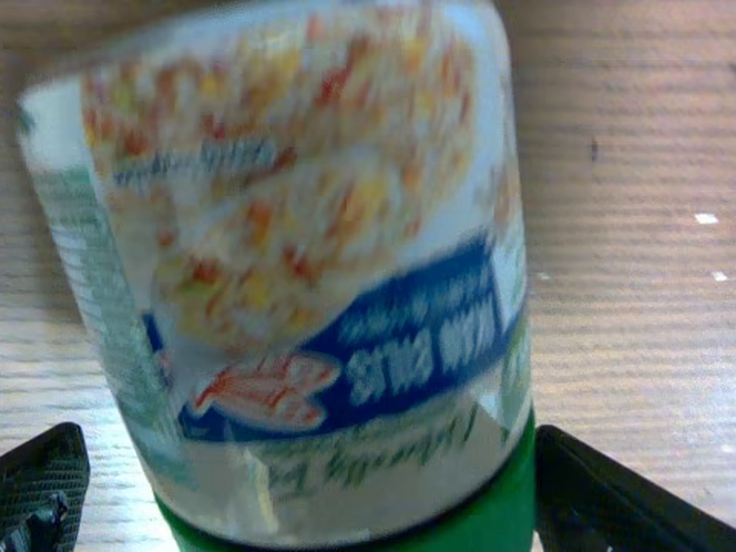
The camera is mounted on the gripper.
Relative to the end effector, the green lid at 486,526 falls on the right.
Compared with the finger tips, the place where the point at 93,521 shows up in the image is lower.
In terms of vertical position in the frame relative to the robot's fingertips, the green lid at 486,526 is further down.
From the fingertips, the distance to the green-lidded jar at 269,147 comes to 5.9 cm.
